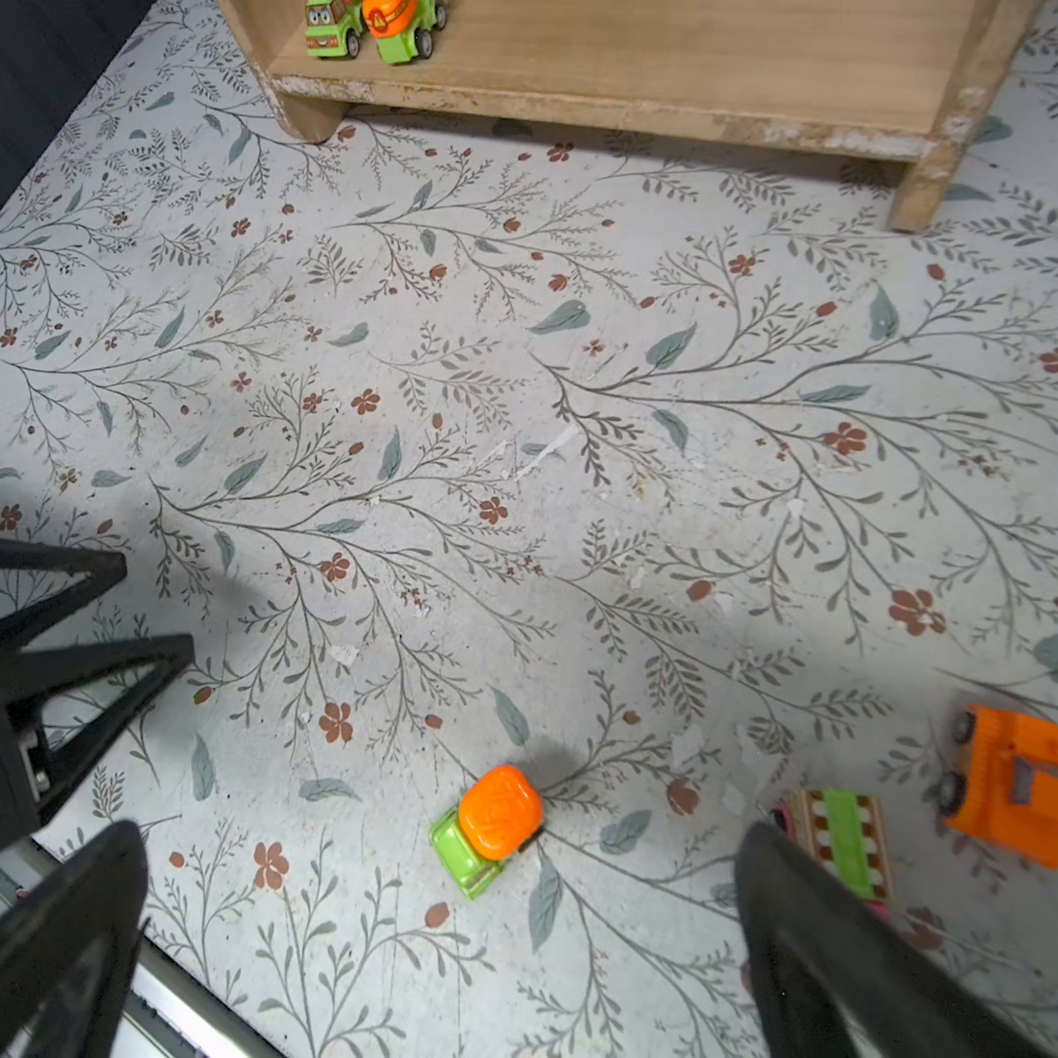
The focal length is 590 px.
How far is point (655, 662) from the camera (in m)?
0.256
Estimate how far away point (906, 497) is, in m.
0.253
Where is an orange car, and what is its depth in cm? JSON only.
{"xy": [1016, 799], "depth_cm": 18.6}
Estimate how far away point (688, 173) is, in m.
0.349
